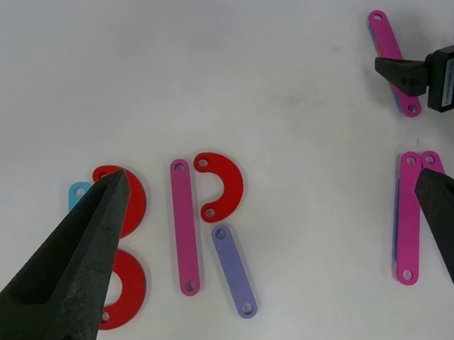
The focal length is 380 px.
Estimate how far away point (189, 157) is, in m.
0.380
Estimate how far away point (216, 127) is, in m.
0.390
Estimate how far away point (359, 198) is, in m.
0.375
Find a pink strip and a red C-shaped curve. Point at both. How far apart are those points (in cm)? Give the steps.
Pink strip: pixel (180, 166), depth ≈ 37.5 cm
Red C-shaped curve: pixel (209, 163), depth ≈ 37.6 cm
Gap in the image plane ≈ 2.9 cm
Depth gap = 37.6 - 37.5 = 0.1 cm
Distance = √(gap in the image plane² + depth gap²) = √(2.9² + 0.1²) = 2.9 cm
